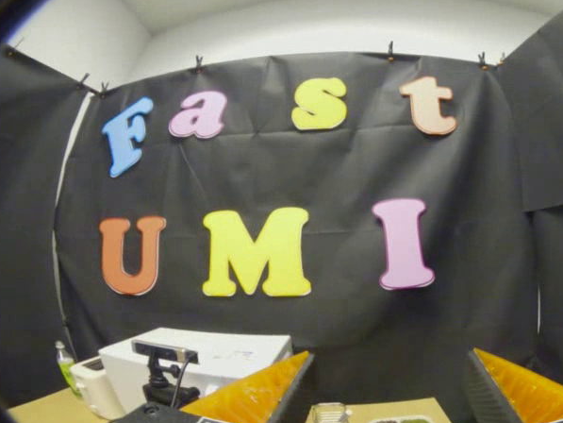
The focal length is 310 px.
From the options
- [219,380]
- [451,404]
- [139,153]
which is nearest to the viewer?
[219,380]

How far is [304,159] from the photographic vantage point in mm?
999

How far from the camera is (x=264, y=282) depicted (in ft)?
3.007

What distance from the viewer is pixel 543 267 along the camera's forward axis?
25.88 inches

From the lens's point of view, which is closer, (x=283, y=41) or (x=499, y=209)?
(x=499, y=209)

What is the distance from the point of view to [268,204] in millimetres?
987

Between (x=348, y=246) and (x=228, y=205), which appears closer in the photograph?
(x=348, y=246)

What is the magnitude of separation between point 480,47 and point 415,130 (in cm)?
77.8

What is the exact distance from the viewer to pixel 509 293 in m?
0.708

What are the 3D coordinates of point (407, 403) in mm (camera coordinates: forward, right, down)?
(641, 313, 623)

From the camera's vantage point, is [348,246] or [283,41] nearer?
[348,246]

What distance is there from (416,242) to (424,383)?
0.526 m

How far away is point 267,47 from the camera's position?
126.3 centimetres

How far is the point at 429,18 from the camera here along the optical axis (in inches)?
46.99

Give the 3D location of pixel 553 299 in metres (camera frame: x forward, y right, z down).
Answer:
(0.591, 0.791, 0.297)

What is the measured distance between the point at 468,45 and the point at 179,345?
1.769 metres

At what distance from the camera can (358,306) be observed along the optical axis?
82.8 centimetres

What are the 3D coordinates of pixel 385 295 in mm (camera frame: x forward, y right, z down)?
(819, 298, 281)

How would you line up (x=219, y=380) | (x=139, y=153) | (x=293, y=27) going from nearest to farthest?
(x=219, y=380) < (x=139, y=153) < (x=293, y=27)

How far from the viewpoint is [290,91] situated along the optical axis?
3.579 feet

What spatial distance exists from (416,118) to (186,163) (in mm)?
847

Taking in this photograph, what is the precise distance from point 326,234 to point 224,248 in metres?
0.336

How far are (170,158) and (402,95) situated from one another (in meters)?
0.905
